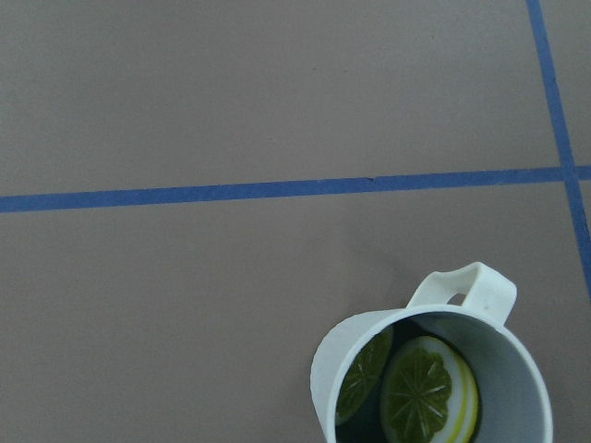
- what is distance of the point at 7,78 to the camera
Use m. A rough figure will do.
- 0.27 m
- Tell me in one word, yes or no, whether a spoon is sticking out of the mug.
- No
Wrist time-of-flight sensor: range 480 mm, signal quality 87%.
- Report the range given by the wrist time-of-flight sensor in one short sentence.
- The wrist time-of-flight sensor reads a range of 480 mm.
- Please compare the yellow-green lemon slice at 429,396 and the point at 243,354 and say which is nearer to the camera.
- the yellow-green lemon slice at 429,396
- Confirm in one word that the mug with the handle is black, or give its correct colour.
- White
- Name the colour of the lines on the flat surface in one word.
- Blue
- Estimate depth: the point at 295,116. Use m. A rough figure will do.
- 0.28 m
